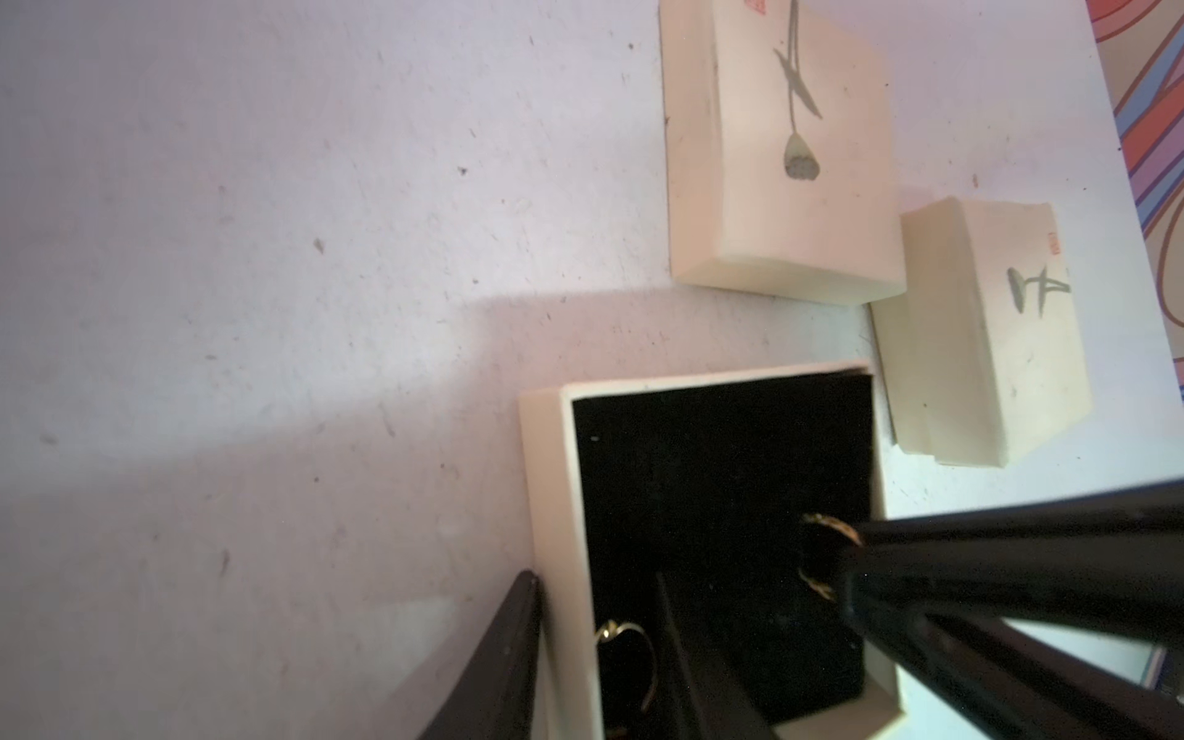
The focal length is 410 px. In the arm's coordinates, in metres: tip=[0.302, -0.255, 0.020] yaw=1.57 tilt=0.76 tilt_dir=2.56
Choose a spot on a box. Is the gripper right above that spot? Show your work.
Box: at (766, 232)
Going straight down, the gripper lands at: (594, 598)
Offset right in the image ≈ 0.047 m
Offset up in the image ≈ 0.087 m
Image right, in the arm's axes = (cos(yaw), sin(yaw)) = (cos(1.57), sin(1.57)) = (0.001, 1.000)
Image up, in the arm's axes = (-sin(yaw), cos(yaw)) = (-1.000, 0.001)
Move = offset right × image right + offset up × image up = 0.047 × (0.001, 1.000) + 0.087 × (-1.000, 0.001) = (-0.087, 0.047) m
New position = tip + move = (0.302, -0.255) + (-0.087, 0.047) = (0.215, -0.208) m
Length of the move = √((-0.087)² + 0.047²) = 0.099 m
Lined up (within 0.02 m)? 0.099 ≥ 0.02, so no
